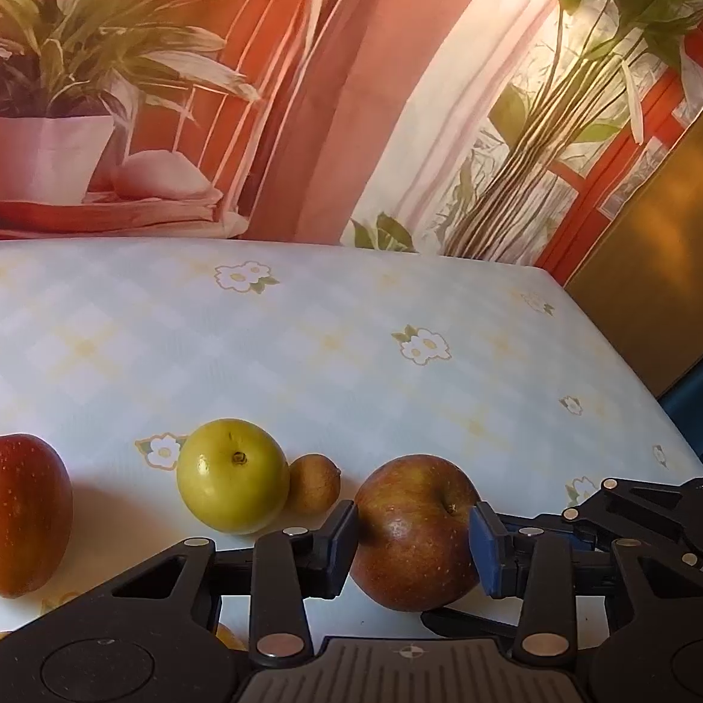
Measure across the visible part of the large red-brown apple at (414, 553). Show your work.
Actual size ≈ 6.2 cm
Edge pixels: (413, 611), (416, 454)
Apparent size = √((416 − 413)² + (611 − 454)²) = 157 px
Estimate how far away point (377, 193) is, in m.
0.44
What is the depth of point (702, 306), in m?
0.64
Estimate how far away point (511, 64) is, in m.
0.35
